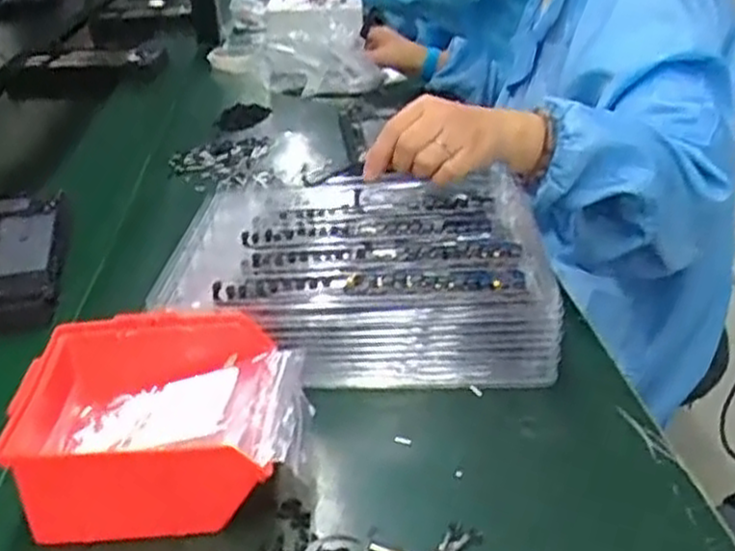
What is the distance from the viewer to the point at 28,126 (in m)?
1.065

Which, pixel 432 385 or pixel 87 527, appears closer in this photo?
pixel 87 527

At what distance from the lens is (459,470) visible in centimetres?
45.1

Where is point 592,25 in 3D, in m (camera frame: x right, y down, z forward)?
(0.184, -0.204, 0.631)

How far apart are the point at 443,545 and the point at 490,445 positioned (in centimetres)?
9.0

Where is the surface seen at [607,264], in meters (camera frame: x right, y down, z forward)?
(0.206, -0.010, 0.663)

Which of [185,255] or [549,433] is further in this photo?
[185,255]

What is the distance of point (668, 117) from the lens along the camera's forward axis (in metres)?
0.618

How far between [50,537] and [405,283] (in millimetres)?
259

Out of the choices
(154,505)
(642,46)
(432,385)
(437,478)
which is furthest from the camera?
(642,46)

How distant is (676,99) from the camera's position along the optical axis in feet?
2.053

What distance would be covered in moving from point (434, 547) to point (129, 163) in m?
0.936

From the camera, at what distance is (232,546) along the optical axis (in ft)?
1.343

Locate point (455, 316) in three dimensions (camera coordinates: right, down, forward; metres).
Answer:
(0.057, 0.027, 0.500)

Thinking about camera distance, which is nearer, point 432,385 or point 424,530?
point 424,530

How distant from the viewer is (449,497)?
1.413 ft

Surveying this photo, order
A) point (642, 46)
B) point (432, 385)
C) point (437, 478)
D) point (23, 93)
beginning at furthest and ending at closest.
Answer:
point (23, 93) → point (642, 46) → point (432, 385) → point (437, 478)

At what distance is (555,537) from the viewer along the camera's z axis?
40.9 centimetres

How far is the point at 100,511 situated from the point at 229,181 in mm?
467

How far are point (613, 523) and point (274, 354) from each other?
0.215m

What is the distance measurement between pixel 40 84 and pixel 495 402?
3.003ft

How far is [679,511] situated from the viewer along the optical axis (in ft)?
1.365

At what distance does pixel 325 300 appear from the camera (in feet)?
1.677
